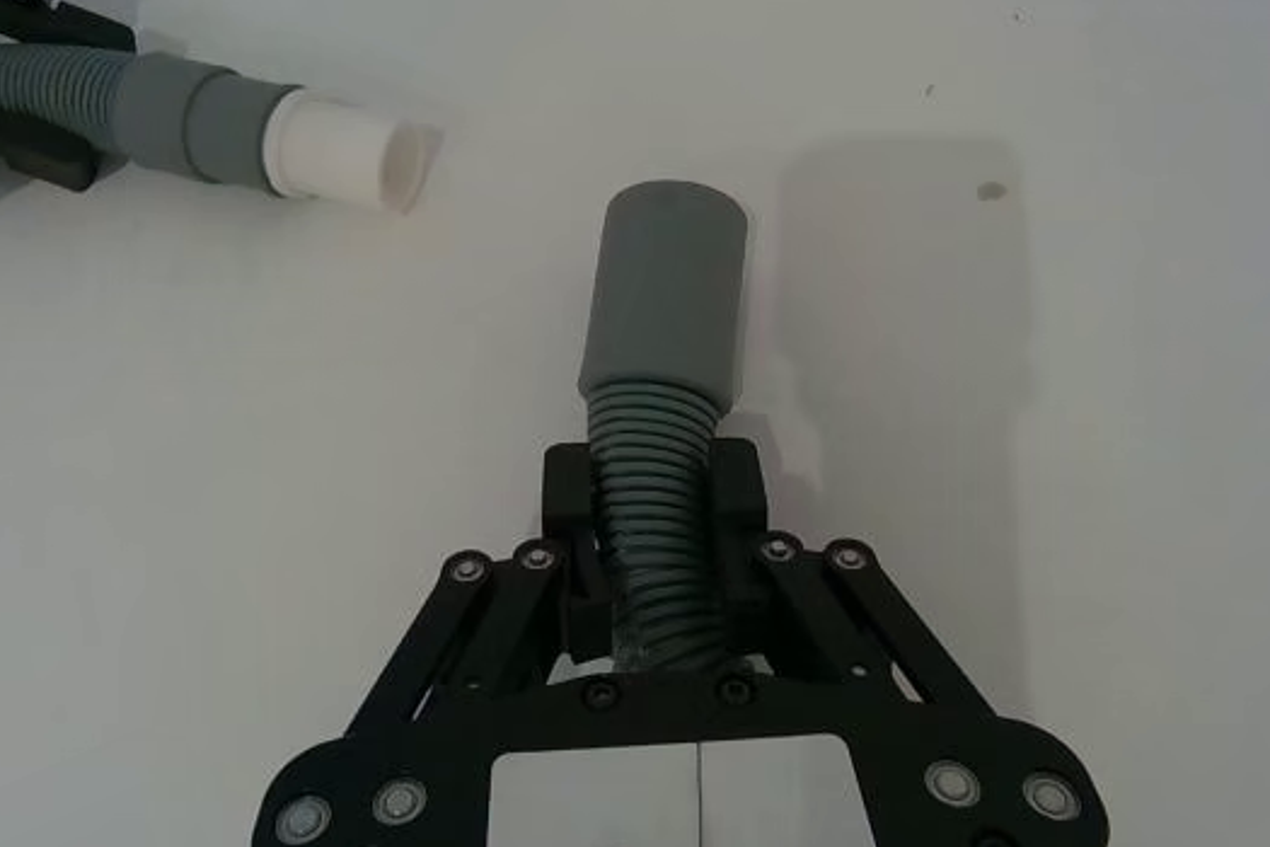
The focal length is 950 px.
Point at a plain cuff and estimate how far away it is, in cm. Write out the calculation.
Location: (671, 291)
Opposite edges: (595, 282), (742, 302)
Span in the image = √((742 − 595)² + (302 − 282)²) = 148 px
Actual span ≈ 2.7 cm
Distance from the camera = focal length × actual span ÷ span in the image = 950 × 2.7 ÷ 148 = 17.3 cm
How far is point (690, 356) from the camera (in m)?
0.168
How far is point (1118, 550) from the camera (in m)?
0.153
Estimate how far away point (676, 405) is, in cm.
16.8
